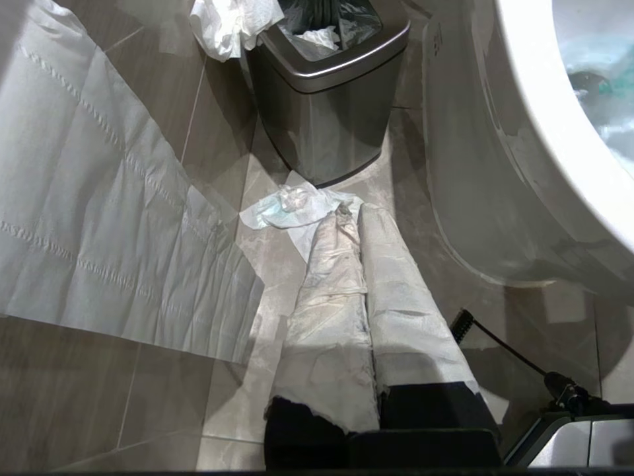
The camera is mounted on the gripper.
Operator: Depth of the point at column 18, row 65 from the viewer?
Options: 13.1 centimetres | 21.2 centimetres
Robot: 13.1 centimetres
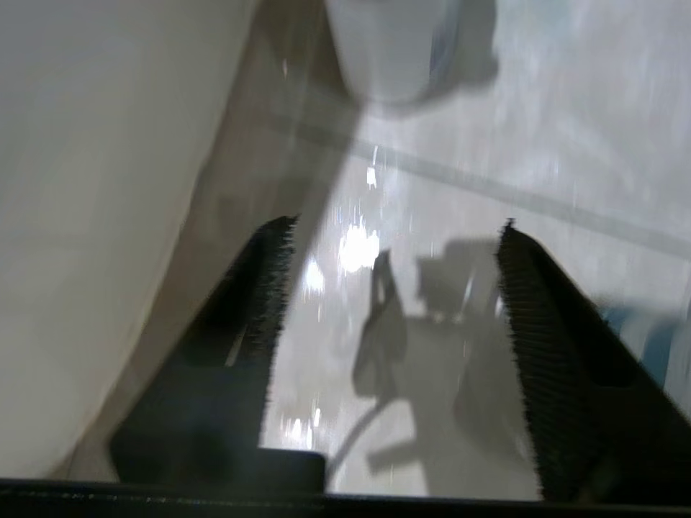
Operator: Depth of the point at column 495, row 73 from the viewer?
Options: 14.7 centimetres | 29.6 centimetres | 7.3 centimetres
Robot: 29.6 centimetres
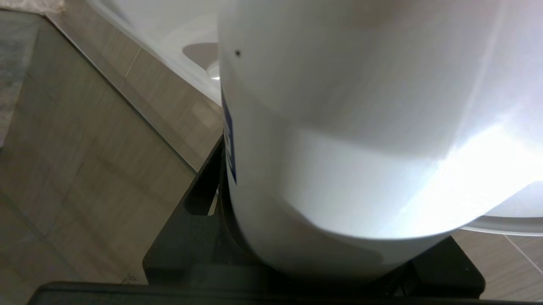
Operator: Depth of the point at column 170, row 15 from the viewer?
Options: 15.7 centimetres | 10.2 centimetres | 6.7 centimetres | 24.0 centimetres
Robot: 24.0 centimetres
